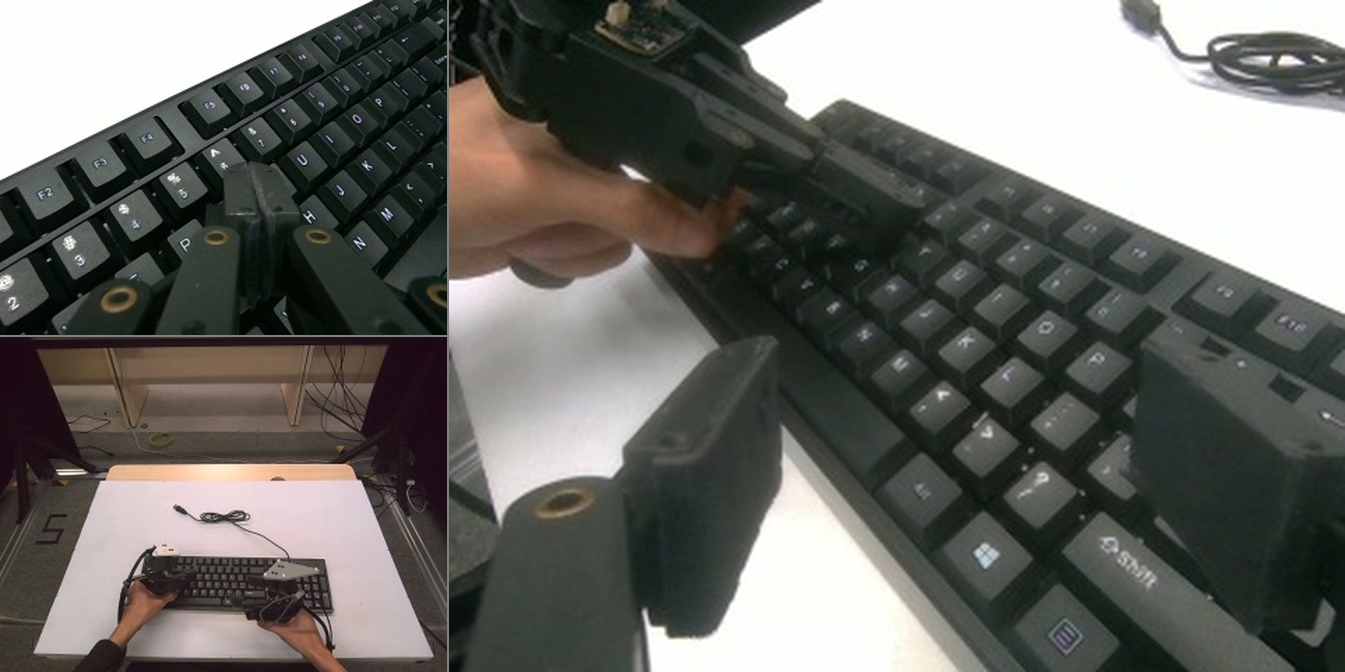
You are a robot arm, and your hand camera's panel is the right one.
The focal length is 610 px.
Judging by eye, the keyboard @ (982,349) is 18.0 centimeters from the camera.
The picture puts the spot at pixel (1077,603) at a depth of 12.9 centimeters.
From where the picture was taken, the spot at pixel (864,463) is about 16.7 centimeters away.
Comparing how far the spot at pixel (971,71) and the spot at pixel (526,373) are from the camera, the farther is the spot at pixel (971,71).
